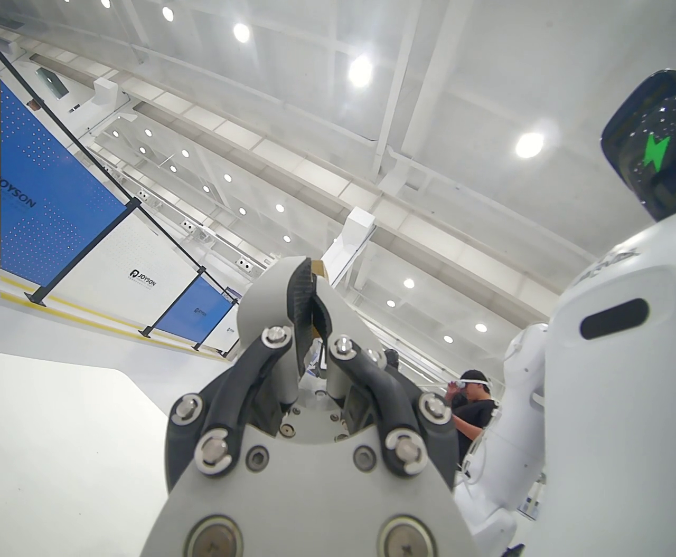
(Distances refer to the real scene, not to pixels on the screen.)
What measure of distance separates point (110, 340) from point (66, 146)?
1674 millimetres

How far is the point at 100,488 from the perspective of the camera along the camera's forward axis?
0.312 m

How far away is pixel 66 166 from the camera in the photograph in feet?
5.300

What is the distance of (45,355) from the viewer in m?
1.412

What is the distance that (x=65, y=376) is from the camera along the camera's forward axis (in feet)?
1.495

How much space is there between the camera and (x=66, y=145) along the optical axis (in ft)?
5.118

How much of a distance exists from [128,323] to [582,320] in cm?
372.7

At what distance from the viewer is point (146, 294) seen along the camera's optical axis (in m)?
2.920

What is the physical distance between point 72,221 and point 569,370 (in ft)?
9.015

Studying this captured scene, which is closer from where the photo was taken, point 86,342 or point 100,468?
point 100,468

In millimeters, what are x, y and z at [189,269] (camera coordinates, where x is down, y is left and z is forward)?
(-160, 1734, 3319)

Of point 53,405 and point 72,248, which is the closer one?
point 53,405

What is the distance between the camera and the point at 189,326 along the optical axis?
13.325 ft

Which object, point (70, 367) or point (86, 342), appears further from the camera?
point (86, 342)

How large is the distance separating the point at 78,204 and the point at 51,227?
24.6 cm

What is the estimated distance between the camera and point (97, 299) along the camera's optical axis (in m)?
2.401

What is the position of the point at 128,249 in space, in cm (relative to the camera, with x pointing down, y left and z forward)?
(-31.9, 186.8, 239.7)
